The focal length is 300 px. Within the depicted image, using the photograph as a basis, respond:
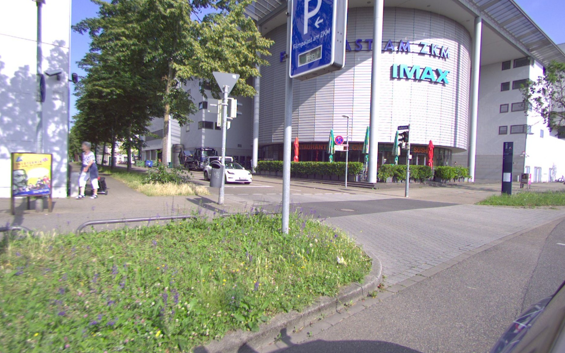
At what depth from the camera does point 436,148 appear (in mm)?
33188

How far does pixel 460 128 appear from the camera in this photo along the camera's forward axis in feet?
105

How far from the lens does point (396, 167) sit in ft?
70.5

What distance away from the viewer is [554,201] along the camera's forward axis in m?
13.2

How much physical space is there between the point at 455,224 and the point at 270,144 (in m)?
30.4

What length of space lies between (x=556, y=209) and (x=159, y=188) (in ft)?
51.4

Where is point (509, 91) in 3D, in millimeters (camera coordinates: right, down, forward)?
(30948, -11196, 41200)

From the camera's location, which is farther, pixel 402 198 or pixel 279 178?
pixel 279 178

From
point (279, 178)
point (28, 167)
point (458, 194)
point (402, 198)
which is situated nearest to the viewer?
point (28, 167)

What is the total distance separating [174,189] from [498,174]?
4615 centimetres

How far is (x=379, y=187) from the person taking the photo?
19.2m

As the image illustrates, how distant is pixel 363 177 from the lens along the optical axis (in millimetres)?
25091

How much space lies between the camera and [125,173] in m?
19.0

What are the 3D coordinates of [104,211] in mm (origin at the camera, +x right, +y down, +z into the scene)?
(-4343, 811, 7361)

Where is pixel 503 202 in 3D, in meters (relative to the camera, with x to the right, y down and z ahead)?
(9.55, 1.06, 13.15)

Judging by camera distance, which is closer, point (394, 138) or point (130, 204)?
point (130, 204)

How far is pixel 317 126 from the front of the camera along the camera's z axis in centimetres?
3048

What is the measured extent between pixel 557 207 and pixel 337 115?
1919 cm

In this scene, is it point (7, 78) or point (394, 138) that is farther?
point (394, 138)

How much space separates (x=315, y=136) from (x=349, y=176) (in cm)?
921

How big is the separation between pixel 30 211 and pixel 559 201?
19.0 metres

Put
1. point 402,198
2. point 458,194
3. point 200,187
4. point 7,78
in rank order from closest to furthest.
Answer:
point 7,78 < point 200,187 < point 402,198 < point 458,194

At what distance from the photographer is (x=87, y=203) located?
27.3 feet
